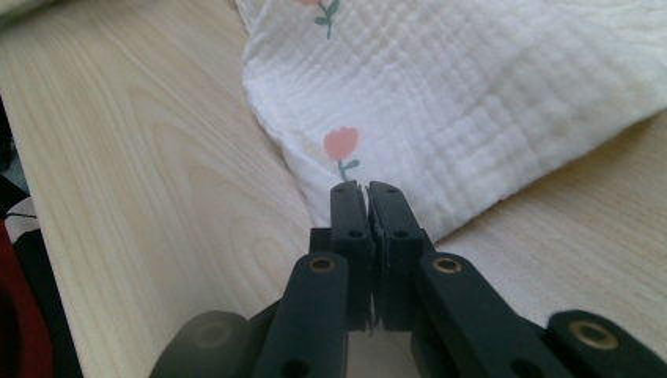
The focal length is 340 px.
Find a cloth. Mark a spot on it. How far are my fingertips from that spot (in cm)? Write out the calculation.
Where the fingertips would meet: pixel (360, 208), depth ≈ 11.2 cm
Cloth: pixel (486, 95), depth ≈ 12.9 cm
Ahead = object depth − fingertip depth = 12.9 − 11.2 = 1.7 cm
Right of the fingertips ≈ 4.9 cm
Down from the fingertips ≈ -4.2 cm
Straight-line distance = √(ahead² + right² + down²) = √(1.7² + 4.9² + (-4.2)²) = 6.7 cm
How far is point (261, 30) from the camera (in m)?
0.181
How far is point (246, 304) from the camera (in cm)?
11.3
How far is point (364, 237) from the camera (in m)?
0.076
